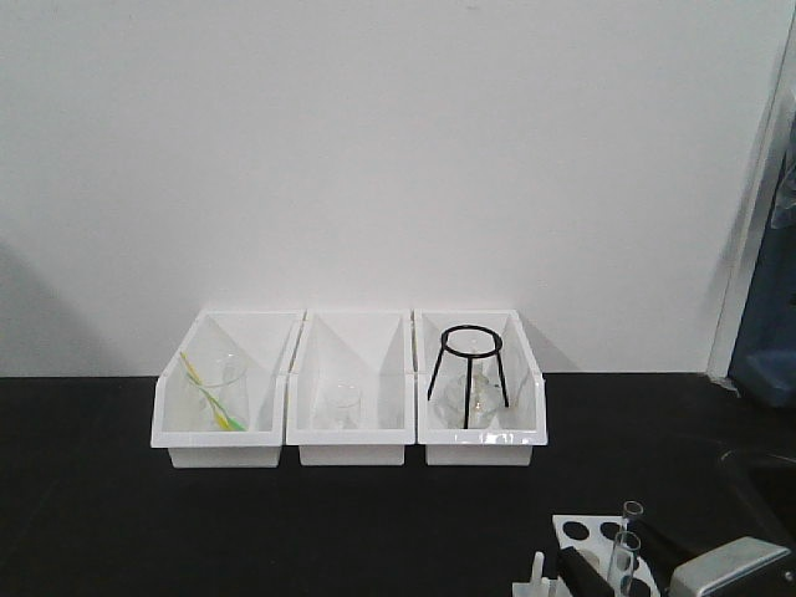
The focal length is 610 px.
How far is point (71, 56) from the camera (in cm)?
76.5
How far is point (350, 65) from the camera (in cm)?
77.5
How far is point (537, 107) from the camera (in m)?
0.799
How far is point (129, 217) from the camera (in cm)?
85.9
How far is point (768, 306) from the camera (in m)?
0.883
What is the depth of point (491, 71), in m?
0.778
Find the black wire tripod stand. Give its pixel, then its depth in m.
(468, 356), 0.923 m
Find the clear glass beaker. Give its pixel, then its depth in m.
(223, 373), 0.922 m
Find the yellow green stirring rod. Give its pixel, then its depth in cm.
(225, 422), 83.2 cm
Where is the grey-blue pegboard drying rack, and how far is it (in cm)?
(764, 362), 90.1 cm
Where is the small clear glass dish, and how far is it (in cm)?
(347, 388), 92.2 cm
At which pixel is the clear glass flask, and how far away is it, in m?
(485, 387), 0.826 m
